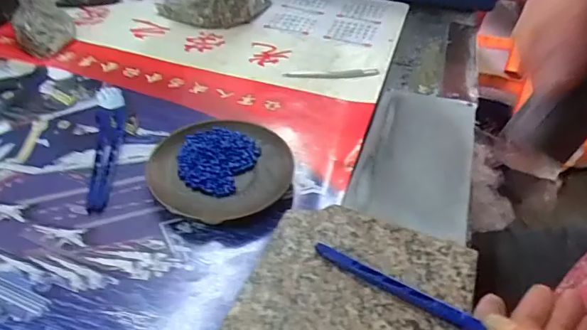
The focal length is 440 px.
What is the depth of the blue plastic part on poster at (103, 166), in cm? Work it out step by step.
Edge pixels: (112, 109), (100, 212)
Actual size ≈ 8.9 cm
Apparent size = √((112 - 100)² + (212 - 109)²) = 104 px
Depth = focal length × actual size / apparent size = 440 × 8.9 / 104 = 37.7 cm
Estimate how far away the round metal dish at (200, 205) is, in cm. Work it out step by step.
Edge pixels: (145, 171), (293, 171)
Actual size ≈ 12.2 cm
Apparent size = 293 - 145 = 148 px
Depth = focal length × actual size / apparent size = 440 × 12.2 / 148 = 36.3 cm
